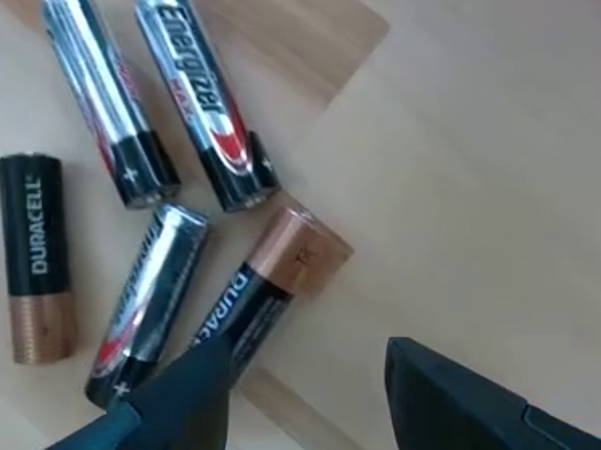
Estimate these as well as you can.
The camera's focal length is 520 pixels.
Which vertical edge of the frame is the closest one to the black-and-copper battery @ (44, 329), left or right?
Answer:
Left.
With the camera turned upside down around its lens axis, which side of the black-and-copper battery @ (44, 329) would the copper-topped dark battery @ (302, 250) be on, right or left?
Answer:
Left.
